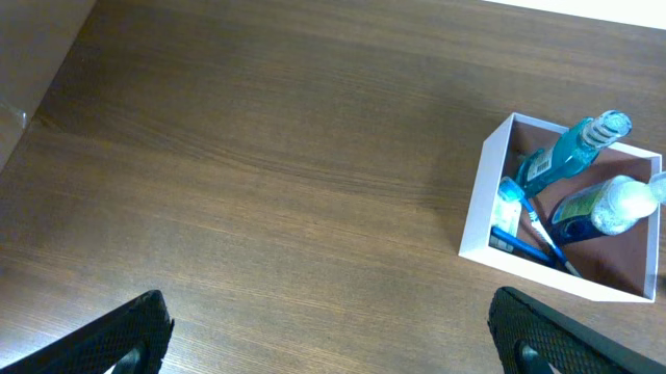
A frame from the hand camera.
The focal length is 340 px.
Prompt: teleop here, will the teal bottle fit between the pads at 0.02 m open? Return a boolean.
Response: False

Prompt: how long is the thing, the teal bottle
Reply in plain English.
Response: Estimated 0.158 m.

